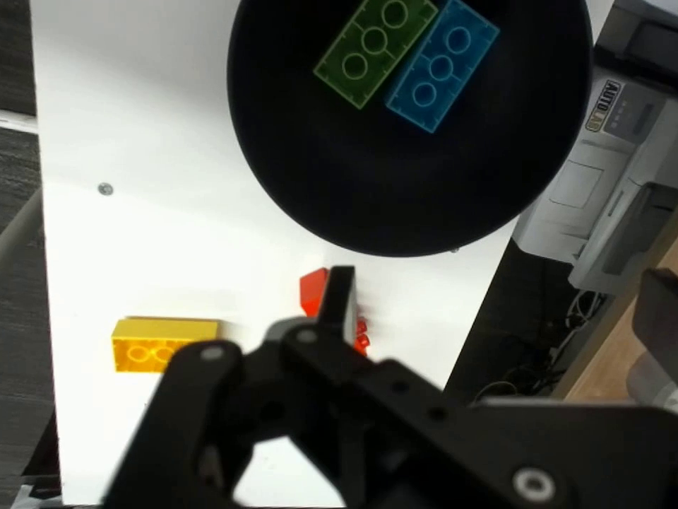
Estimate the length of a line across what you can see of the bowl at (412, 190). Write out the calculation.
Actual span ≈ 16.8 cm
Edge pixels: (234, 128), (580, 128)
Apparent span = 580 - 234 = 346 px
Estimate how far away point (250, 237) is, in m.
0.336
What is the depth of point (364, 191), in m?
0.305
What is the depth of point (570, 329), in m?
1.612
